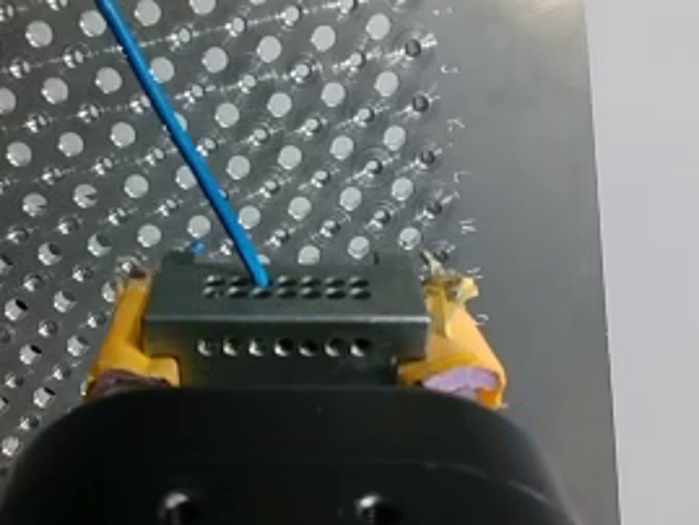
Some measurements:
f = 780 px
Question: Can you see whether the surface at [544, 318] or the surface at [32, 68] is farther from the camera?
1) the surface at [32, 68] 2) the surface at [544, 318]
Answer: 2) the surface at [544, 318]

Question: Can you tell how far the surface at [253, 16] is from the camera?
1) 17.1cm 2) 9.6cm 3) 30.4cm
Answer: 3) 30.4cm

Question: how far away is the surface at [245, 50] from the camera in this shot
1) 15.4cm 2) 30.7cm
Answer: 2) 30.7cm

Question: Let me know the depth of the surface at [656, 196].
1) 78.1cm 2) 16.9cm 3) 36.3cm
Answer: 3) 36.3cm

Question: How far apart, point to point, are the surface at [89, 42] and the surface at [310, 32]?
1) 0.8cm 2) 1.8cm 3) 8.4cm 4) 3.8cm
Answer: 3) 8.4cm

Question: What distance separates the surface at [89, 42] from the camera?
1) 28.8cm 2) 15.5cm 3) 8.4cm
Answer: 1) 28.8cm

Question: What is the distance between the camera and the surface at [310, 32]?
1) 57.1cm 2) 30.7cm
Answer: 2) 30.7cm

